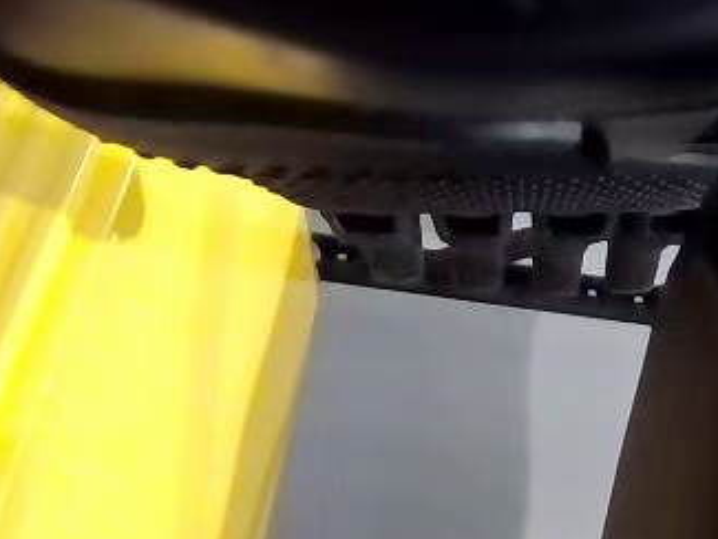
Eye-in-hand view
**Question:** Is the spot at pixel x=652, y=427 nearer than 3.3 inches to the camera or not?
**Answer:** yes

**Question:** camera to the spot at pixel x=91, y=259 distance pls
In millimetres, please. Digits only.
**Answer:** 213

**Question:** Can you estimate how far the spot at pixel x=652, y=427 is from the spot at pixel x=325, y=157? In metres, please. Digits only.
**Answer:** 0.042

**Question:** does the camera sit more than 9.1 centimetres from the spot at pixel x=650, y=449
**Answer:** no

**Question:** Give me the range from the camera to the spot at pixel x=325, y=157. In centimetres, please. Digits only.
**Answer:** 6.7

